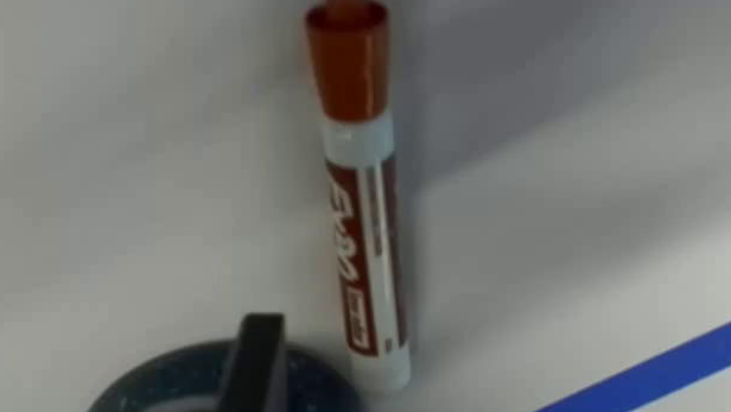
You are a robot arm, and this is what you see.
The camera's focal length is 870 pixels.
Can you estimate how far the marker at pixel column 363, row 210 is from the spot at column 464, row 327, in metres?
0.077 metres
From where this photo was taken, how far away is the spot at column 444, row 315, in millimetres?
275 millimetres
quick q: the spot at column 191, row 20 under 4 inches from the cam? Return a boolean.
false
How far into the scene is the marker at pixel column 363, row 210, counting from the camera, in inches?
8.7 inches
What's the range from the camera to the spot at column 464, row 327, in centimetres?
28.0 centimetres
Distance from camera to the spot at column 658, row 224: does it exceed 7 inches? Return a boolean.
true
